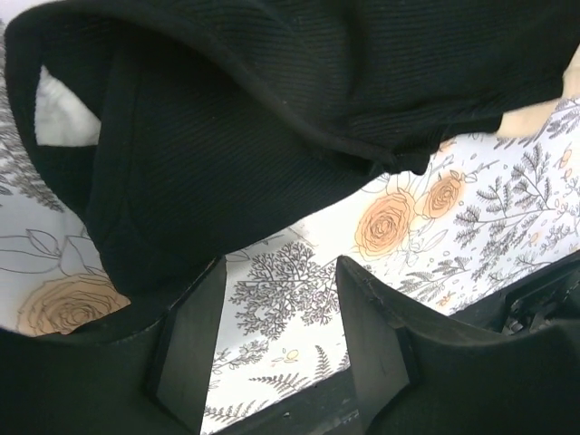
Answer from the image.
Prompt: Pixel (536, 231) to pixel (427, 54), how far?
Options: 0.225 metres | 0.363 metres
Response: 0.225 metres

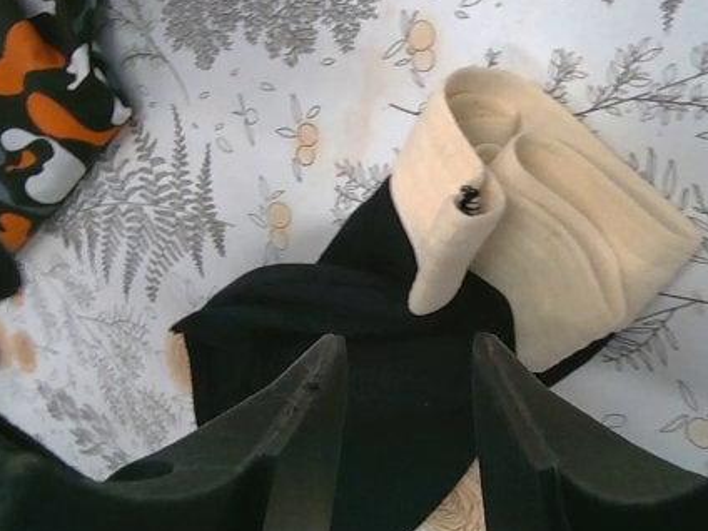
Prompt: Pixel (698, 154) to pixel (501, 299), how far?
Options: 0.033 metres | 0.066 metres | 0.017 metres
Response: 0.066 metres

